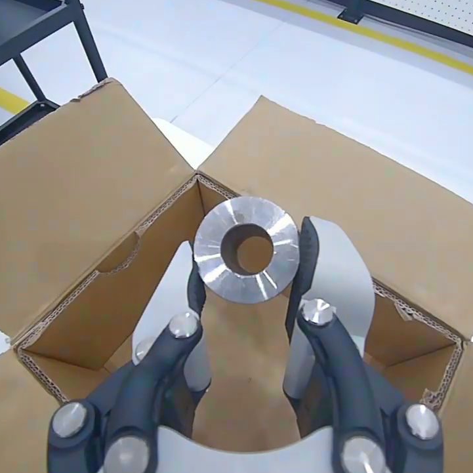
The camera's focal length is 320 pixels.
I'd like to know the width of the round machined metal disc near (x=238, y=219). 0.036 m.
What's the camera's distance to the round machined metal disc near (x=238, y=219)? 0.111 m.
